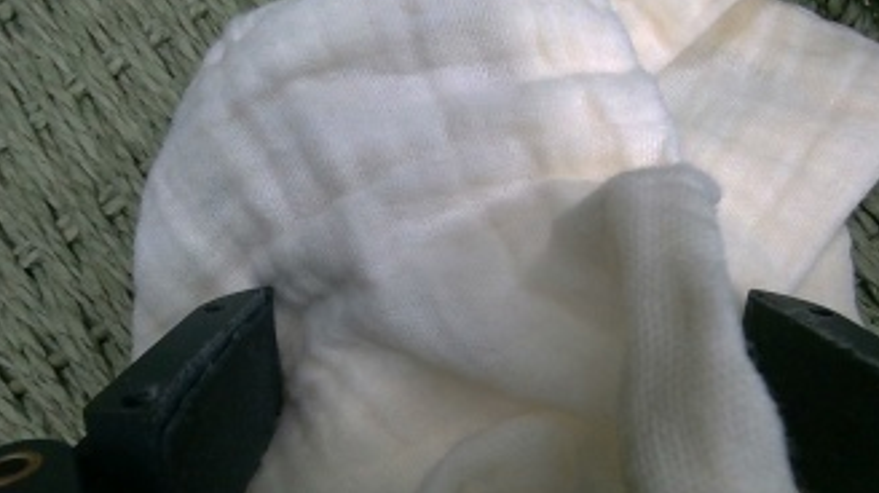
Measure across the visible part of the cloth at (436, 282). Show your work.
Actual size ≈ 12.0 cm
Endpoints: (138, 282), (850, 282)
Apparent size = 850 − 138 = 712 px
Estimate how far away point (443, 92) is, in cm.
8.8
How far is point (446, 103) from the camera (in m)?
0.09
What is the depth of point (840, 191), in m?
0.09
